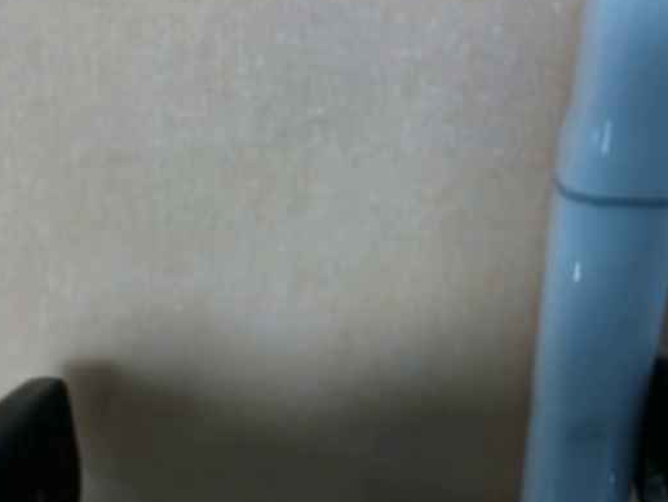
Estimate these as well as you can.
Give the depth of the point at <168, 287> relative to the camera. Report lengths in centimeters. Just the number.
12.8

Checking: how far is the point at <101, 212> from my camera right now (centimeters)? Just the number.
12.3

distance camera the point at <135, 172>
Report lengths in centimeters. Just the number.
12.0

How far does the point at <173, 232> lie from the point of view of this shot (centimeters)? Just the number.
12.4

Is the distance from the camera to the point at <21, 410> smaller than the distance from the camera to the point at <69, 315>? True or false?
true

